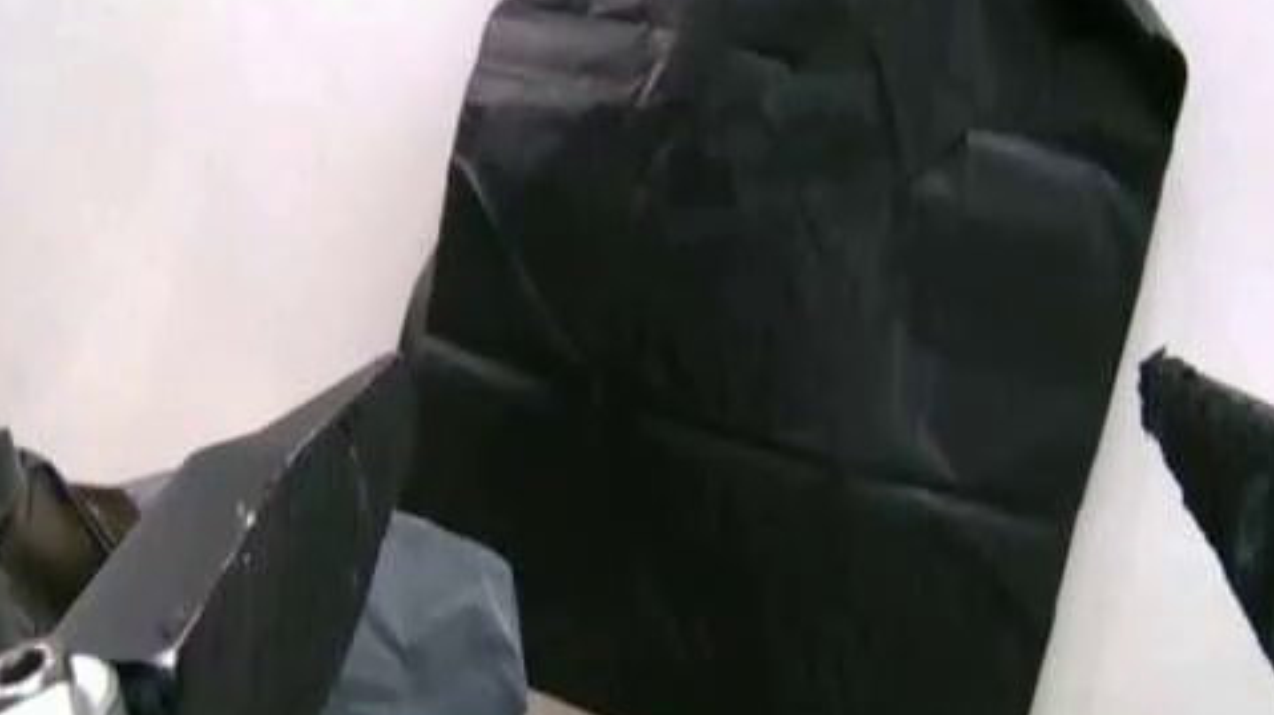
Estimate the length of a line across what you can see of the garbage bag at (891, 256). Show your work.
Actual size ~ 29.8 cm
Opposite edges: (455, 145), (1130, 318)
Apparent size = sqrt((1130 - 455)**2 + (318 - 145)**2) = 697 px
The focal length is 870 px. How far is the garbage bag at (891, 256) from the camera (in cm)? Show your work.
Distance = focal length * actual size / apparent size = 870 * 29.8 / 697 = 37.2 cm
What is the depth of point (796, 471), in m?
0.375
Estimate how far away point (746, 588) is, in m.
0.389
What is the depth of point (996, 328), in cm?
36.2
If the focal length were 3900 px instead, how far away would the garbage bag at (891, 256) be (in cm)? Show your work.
Distance = focal length * actual size / apparent size = 3900 * 29.8 / 697 = 166.7 cm
